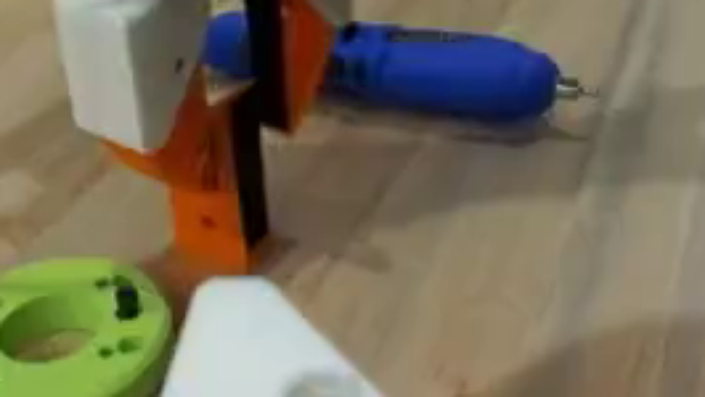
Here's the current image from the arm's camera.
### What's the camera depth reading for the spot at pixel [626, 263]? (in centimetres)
Roughly 43.0 centimetres from the viewpoint.

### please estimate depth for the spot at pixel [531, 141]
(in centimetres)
Its depth is about 51.4 centimetres.

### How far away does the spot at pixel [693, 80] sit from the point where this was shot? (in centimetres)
It's 56.3 centimetres away.

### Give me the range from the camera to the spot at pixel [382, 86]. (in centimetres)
I'd say 52.3 centimetres.

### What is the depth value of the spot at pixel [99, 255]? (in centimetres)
Estimated at 44.6 centimetres.

